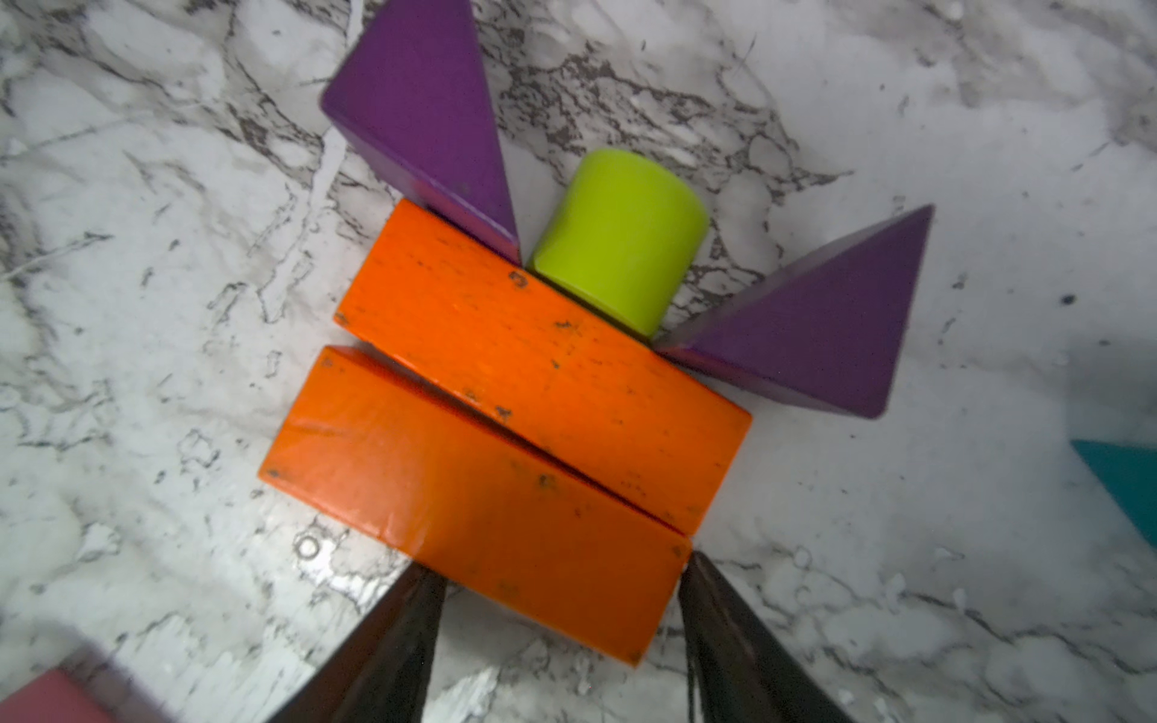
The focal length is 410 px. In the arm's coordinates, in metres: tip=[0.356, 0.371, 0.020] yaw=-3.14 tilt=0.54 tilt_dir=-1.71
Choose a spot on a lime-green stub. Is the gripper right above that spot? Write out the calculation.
Lime-green stub: pixel (616, 241)
Spot straight below the gripper: (569, 585)
Error right in the image ≈ 0.008 m
Error up in the image ≈ 0.072 m
Image right, in the arm's axes = (cos(yaw), sin(yaw)) = (cos(-3.14), sin(-3.14)) = (-1.000, -0.002)
Image up, in the arm's axes = (-sin(yaw), cos(yaw)) = (0.002, -1.000)
Move = error right · image right + error up · image up = 0.008 · (-1.000, -0.002) + 0.072 · (0.002, -1.000) = (-0.008, -0.072) m
New position = tip + move = (0.356, 0.371) + (-0.008, -0.072) = (0.348, 0.299) m
Length of the move = √((-0.008)² + (-0.072)²) = 0.072 m
Lined up (within 0.02 m)? 0.072 ≥ 0.02, so no
